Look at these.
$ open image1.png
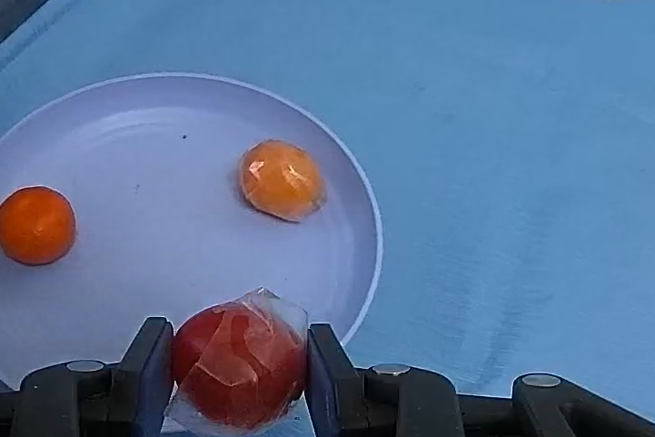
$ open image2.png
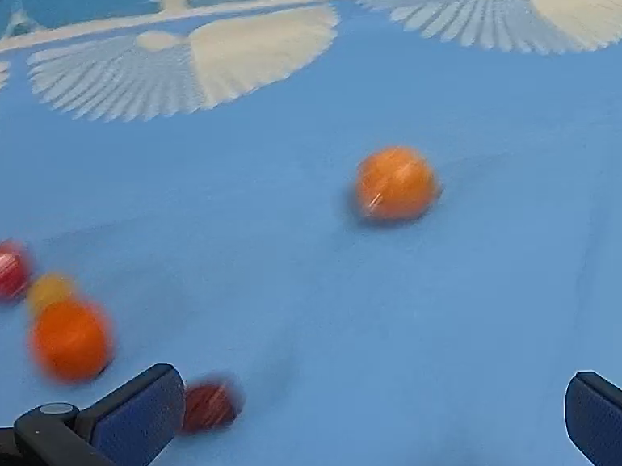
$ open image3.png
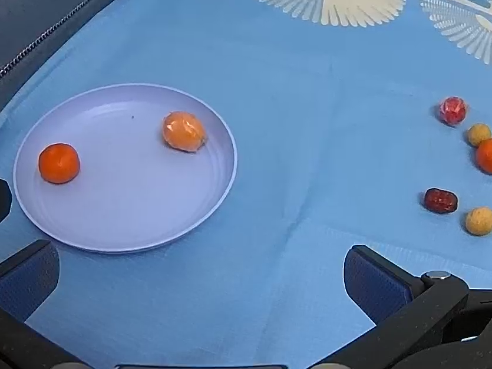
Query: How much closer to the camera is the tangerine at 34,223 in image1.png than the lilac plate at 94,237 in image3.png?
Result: 4.6 centimetres
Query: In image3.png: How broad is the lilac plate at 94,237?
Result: roughly 19.7 centimetres
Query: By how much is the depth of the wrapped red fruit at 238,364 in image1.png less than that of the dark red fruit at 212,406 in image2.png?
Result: 9.0 centimetres
